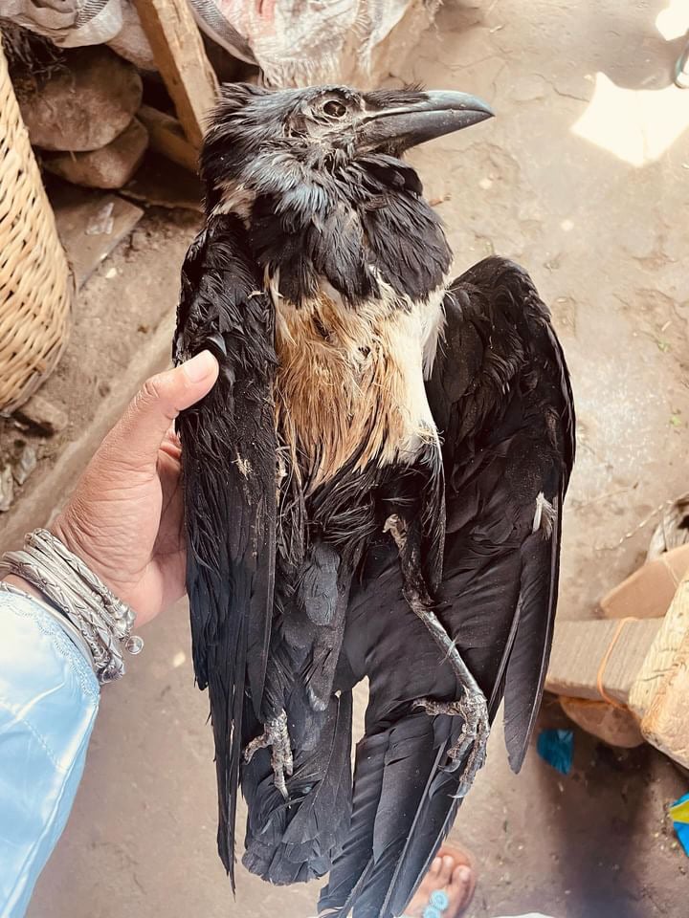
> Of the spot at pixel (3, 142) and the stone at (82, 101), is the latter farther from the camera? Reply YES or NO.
YES.
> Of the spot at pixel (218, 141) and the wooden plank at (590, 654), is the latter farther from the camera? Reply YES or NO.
YES.
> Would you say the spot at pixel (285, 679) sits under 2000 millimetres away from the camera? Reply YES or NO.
YES.
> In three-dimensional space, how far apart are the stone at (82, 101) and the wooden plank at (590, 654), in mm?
978 millimetres.
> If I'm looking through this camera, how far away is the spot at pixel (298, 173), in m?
0.874 metres.
